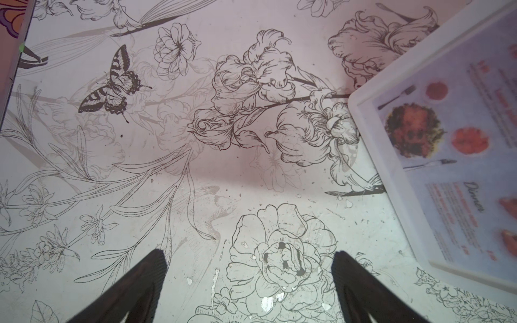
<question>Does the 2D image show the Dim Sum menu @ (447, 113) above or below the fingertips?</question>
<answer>In the 2D image, the Dim Sum menu @ (447, 113) is above the fingertips.</answer>
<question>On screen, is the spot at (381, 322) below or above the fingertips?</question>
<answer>The spot at (381, 322) appears below the fingertips in the image.</answer>
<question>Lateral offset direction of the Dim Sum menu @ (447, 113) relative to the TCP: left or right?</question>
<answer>Going by the photo, right.</answer>
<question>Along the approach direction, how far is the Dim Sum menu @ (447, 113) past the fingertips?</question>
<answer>2.1 inches from the fingertips.</answer>
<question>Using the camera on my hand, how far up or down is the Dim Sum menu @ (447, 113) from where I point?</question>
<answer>Around 2.4 inches up, I think.</answer>
